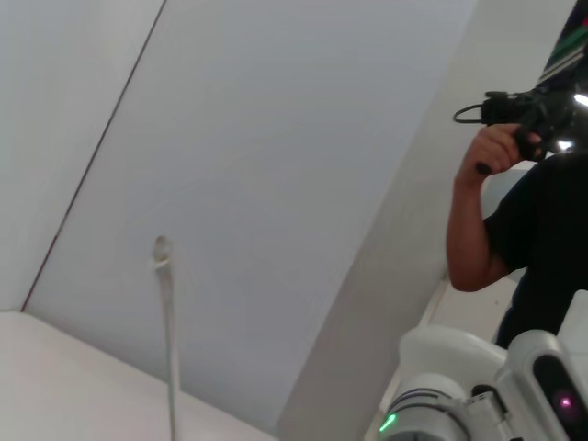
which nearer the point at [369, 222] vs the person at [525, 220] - The point at [369, 222].
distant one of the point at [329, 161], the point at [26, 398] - The point at [329, 161].
